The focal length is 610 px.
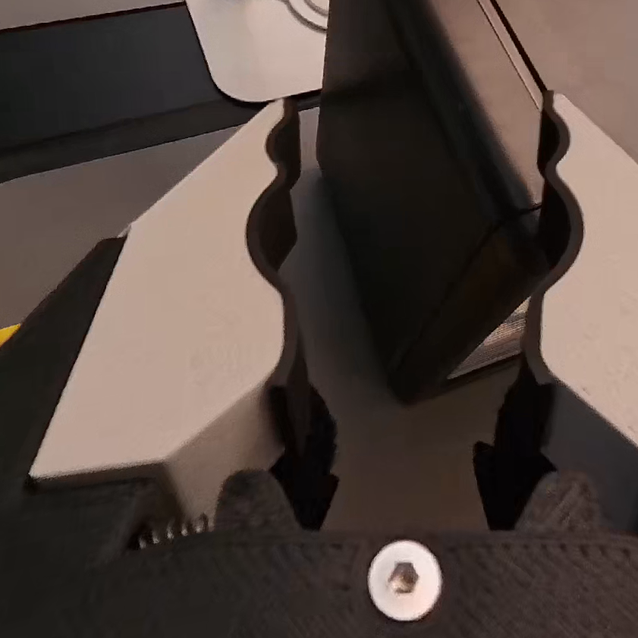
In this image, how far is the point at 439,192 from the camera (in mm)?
191

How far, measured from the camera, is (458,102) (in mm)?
166

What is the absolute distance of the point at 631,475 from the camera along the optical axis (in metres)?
0.065

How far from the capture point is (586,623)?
5.3cm

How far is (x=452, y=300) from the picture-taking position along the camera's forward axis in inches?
8.31

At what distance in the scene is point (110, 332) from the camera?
0.085 meters

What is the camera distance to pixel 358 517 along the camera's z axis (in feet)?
1.119

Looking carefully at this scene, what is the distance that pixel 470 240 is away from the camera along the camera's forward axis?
0.177m

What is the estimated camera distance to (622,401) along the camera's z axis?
68 mm
